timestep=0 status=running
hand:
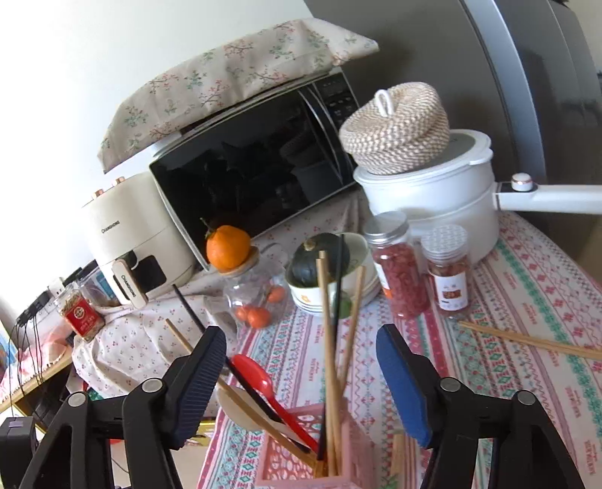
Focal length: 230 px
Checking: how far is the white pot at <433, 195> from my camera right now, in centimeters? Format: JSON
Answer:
{"estimate_cm": 33.1}
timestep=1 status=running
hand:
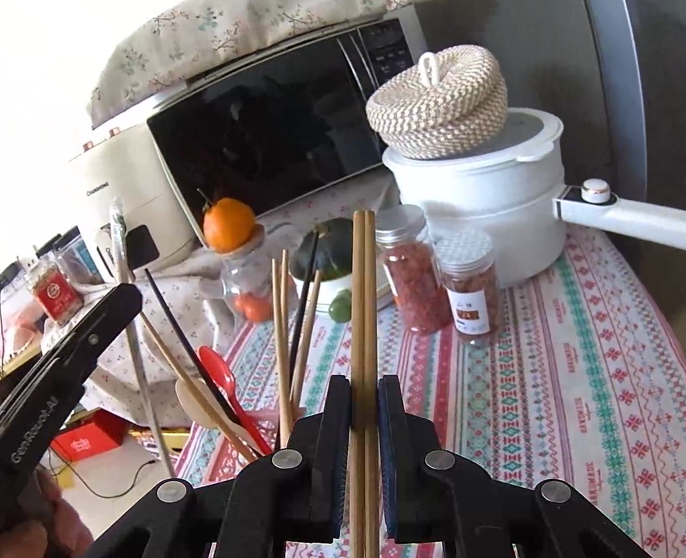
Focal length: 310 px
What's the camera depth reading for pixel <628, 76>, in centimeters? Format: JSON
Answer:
{"estimate_cm": 32.4}
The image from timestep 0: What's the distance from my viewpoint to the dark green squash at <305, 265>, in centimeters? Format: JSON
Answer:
{"estimate_cm": 44.1}
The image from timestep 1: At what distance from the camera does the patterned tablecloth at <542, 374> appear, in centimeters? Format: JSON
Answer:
{"estimate_cm": 32.7}
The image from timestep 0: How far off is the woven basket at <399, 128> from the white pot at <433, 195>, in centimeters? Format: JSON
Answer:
{"estimate_cm": 9.9}
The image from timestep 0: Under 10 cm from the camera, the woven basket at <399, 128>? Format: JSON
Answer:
{"estimate": false}
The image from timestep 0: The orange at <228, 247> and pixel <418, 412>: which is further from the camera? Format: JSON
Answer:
{"estimate": "orange at <228, 247>"}
